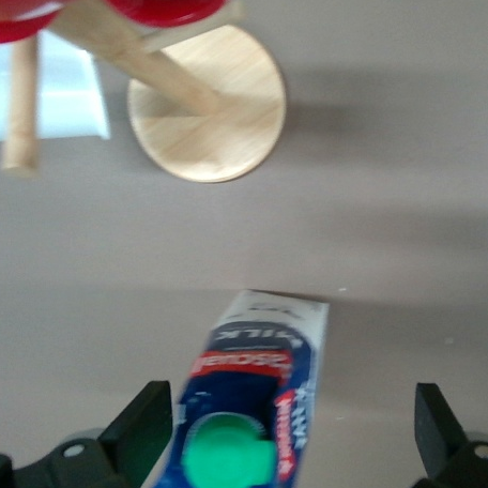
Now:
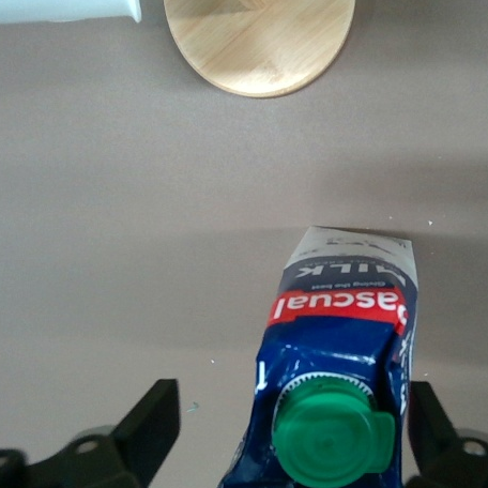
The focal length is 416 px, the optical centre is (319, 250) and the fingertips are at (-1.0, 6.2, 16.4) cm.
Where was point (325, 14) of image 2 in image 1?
[259, 123]
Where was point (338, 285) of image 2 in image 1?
[244, 347]
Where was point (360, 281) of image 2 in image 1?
[261, 345]
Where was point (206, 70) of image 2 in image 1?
[160, 158]
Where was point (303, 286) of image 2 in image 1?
[219, 347]
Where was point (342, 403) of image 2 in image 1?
[235, 434]
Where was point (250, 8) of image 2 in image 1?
[199, 114]
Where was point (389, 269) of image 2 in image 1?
[288, 334]
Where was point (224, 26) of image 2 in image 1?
[177, 126]
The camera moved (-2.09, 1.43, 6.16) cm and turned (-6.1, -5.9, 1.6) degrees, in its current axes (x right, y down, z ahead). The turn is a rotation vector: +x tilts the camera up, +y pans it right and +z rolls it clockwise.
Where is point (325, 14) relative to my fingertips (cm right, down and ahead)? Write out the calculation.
Same point in image 1: (259, 123)
Lens distortion: small
Corrected for the turn = (259, 123) rotated by (6.1, 5.9, -1.6) degrees = (297, 76)
Disparity in y = 76 - 14 = 62 px
Pixels from centre = 76 - 250 = -174 px
Depth = (focal length * move down - pixels from centre * move ahead) / disparity = (416 * 1.43 - (-174) * 6.16) / 62 = (594.88 - (-1071.84)) / 62 = 1666.72 / 62 = 26.9 cm
Right of the camera: about 0.4 cm
Down from the camera: about -15.5 cm
From the fingertips = (right, down, depth) - fingertips = (0.4, -15.5, 26.9) - (-1.0, 6.2, 16.4) = (1.4, -21.7, 10.5) cm
Between the fingers? no
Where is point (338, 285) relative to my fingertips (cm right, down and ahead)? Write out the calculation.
Same point in image 1: (244, 347)
Lens distortion: small
Corrected for the turn = (244, 347) rotated by (6.1, 5.9, -1.6) degrees = (291, 302)
Disparity in x = 291 - 338 = -47 px
Pixels from centre = 291 - 319 = -28 px
Depth = (focal length * move right - pixels from centre * move ahead) / disparity = (416 * (-2.09) - (-28) * 6.16) / (-47) = (-869.44 - (-172.48)) / (-47) = -696.96 / (-47) = 14.8 cm
Right of the camera = (x - centre x) * depth / focal length = (338 - 319) * 14.8 / 416 = 0.7 cm
Down from the camera = (y - centre y) * depth / focal length = (285 - 250) * 14.8 / 416 = 1.2 cm
From the fingertips = (right, down, depth) - fingertips = (0.7, 1.2, 14.8) - (-1.0, 6.2, 16.4) = (1.7, -5.0, -1.6) cm
Between the fingers? no
